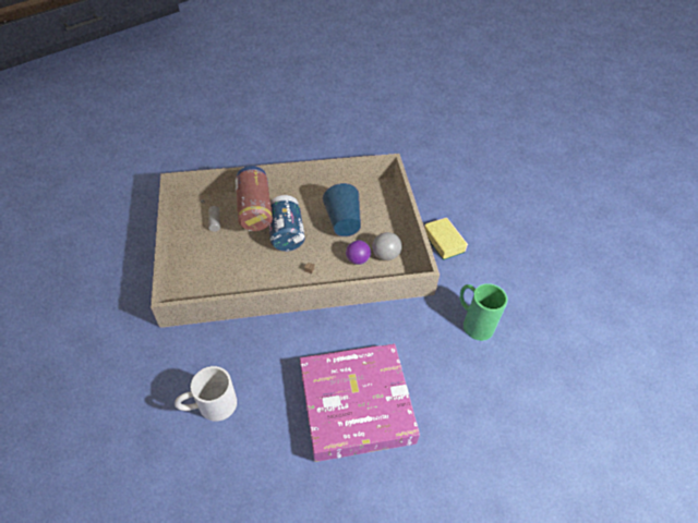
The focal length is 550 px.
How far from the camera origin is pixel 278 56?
1834 millimetres

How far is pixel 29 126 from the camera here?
156.7cm

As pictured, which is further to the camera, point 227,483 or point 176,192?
point 176,192

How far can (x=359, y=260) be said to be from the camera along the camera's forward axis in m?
1.25

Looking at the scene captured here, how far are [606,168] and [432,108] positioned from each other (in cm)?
52.8

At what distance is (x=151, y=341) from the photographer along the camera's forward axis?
1142 millimetres

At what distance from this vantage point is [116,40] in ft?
6.12

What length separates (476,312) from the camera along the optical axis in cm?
110.5

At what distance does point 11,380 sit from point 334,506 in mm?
676

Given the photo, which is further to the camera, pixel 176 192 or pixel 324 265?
pixel 176 192

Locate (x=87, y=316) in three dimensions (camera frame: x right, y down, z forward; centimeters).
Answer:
(-55.8, 11.8, 117.6)

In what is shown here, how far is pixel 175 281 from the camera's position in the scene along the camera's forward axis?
1236 mm

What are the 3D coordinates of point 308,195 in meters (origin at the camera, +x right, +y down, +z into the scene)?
(-0.106, -0.170, 1.420)

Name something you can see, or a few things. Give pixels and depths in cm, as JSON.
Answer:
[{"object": "ball", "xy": [358, 252], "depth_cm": 123.9}, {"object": "mug", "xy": [209, 390], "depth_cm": 107.3}, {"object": "jar", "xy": [253, 198], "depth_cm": 124.5}]

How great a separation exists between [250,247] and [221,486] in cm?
54.6

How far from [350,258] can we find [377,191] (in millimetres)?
268

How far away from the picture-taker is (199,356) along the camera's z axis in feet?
3.68

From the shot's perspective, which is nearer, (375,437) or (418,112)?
(375,437)
